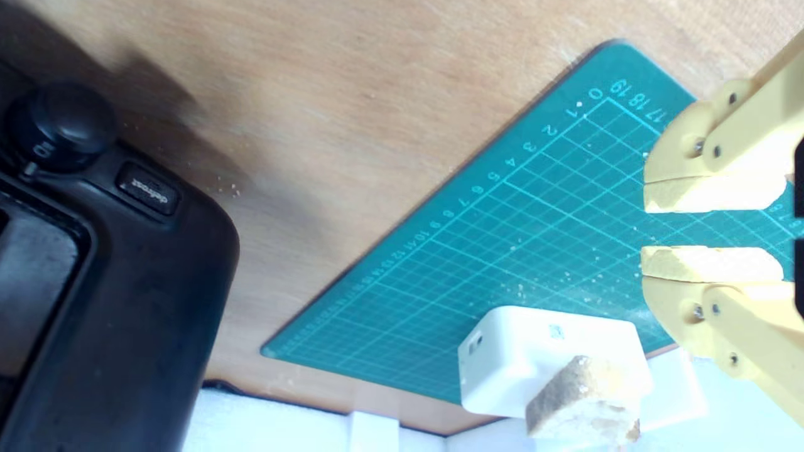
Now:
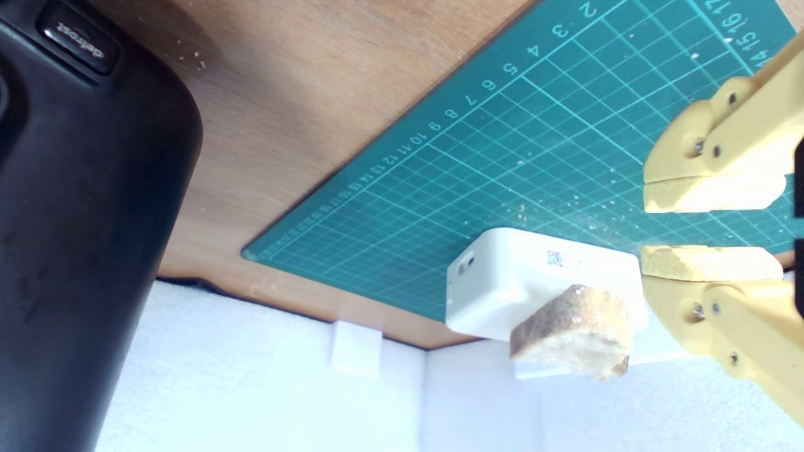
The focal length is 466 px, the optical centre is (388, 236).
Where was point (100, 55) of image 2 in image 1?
[165, 201]
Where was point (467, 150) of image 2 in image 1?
[465, 242]
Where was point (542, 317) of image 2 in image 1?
[552, 390]
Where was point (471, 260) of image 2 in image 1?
[479, 339]
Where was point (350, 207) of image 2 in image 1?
[363, 299]
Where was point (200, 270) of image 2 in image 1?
[219, 372]
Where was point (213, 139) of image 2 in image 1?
[242, 250]
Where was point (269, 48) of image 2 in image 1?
[294, 176]
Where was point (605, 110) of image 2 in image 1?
[578, 201]
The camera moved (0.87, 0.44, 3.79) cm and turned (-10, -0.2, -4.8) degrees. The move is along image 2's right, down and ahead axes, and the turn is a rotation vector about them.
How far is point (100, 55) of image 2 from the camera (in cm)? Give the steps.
Match in image 1: (165, 201)
Lens distortion: small
Corrected for the turn = (165, 201) rotated by (10, 0.2, 4.8) degrees = (167, 98)
Shift in x = 167 − 100 = 67 px
Pixels from centre = 167 − 388 = -221 px
Depth = (focal length × move right − pixels from centre × move ahead) ÷ shift = (466 × 0.87 − (-221) × 3.79) ÷ 67 = (405.42 − (-837.59)) ÷ 67 = 1243.01 ÷ 67 = 18.6 cm
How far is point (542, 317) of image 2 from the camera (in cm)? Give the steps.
Match in image 1: (552, 390)
Lens distortion: small
Corrected for the turn = (552, 390) rotated by (10, 0.2, 4.8) degrees = (537, 317)
Shift in x = 537 − 542 = -5 px, too small to triangulate
Depth by eye ≈ 35.0 cm
